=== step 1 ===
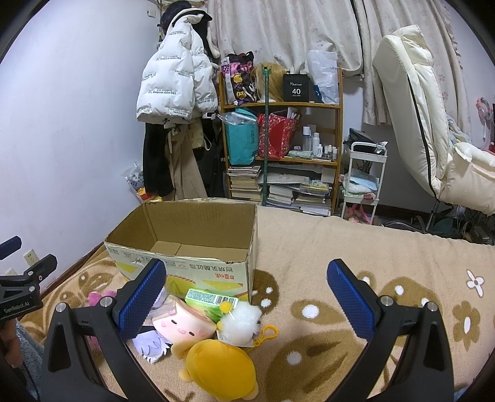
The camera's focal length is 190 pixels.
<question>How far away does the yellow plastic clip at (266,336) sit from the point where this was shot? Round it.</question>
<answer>9 inches</answer>
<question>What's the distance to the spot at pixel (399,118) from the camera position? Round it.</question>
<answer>28 inches</answer>
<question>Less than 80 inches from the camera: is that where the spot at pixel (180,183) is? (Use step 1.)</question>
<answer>Yes</answer>
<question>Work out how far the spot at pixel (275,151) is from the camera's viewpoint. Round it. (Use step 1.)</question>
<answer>42 inches</answer>
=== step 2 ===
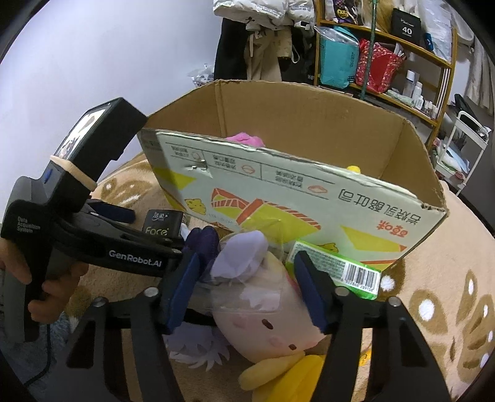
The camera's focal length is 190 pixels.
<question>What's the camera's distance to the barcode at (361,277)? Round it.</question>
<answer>4 inches</answer>
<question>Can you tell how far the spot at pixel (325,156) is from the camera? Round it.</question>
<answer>9 inches</answer>
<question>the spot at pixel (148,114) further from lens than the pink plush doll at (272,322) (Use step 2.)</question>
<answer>Yes</answer>
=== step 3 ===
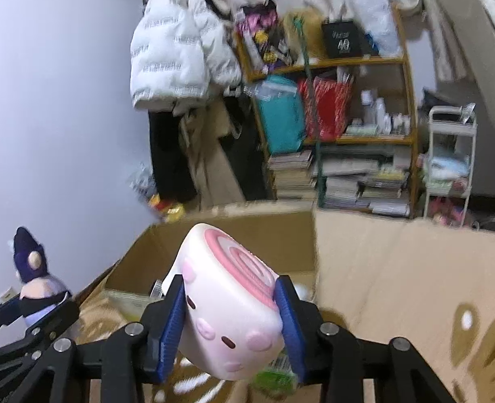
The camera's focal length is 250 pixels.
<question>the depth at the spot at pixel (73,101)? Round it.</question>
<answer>36 inches</answer>
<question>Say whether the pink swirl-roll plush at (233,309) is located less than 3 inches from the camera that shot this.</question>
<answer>No</answer>
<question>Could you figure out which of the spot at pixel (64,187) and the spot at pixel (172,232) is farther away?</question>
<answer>The spot at pixel (64,187)</answer>
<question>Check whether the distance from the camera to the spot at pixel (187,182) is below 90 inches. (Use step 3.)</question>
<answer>Yes</answer>
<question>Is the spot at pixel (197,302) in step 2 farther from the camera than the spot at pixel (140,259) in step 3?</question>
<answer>No</answer>
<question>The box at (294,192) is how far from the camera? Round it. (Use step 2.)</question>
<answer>4 inches</answer>
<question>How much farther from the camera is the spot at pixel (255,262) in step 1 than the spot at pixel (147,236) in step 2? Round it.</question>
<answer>10 inches</answer>
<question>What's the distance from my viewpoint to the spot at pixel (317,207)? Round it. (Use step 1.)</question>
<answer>45 inches</answer>
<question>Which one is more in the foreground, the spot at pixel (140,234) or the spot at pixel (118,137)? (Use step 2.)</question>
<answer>The spot at pixel (118,137)</answer>
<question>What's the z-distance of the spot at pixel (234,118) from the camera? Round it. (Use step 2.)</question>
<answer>10 inches</answer>
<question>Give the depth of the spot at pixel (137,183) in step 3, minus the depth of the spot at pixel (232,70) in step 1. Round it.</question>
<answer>11 inches</answer>
